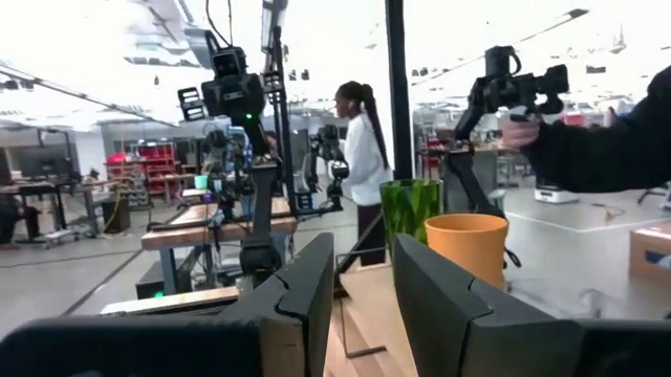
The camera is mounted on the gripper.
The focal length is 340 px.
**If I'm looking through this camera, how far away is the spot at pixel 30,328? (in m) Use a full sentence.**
The camera is separated from the spot at pixel 30,328 by 0.03 m.

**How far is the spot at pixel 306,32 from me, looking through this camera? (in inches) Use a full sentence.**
The spot at pixel 306,32 appears at a camera distance of 160 in.

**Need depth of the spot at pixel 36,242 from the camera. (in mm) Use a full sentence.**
The spot at pixel 36,242 lies at roughly 4370 mm from the camera.

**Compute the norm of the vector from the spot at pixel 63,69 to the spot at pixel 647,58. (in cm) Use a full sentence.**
A string stretched from the spot at pixel 63,69 to the spot at pixel 647,58 would measure 708 cm.

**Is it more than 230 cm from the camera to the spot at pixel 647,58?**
yes

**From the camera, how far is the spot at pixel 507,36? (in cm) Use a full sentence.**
Along the camera's viewing axis, the spot at pixel 507,36 is 416 cm out.

